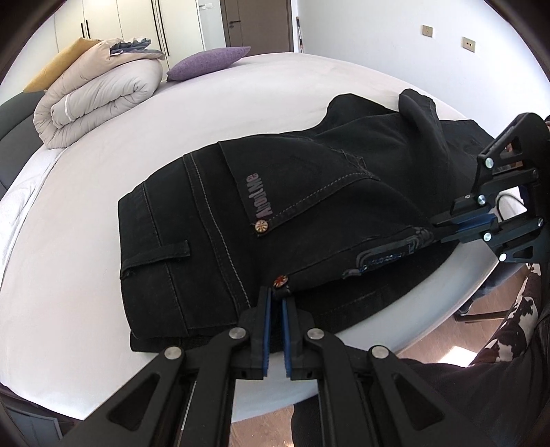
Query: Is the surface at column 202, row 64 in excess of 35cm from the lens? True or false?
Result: true
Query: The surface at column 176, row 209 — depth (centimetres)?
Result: ~14.4cm
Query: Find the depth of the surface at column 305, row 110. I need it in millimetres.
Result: ~340mm
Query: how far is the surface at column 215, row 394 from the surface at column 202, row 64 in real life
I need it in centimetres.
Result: ~106.4cm
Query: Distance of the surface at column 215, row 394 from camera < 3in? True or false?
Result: true
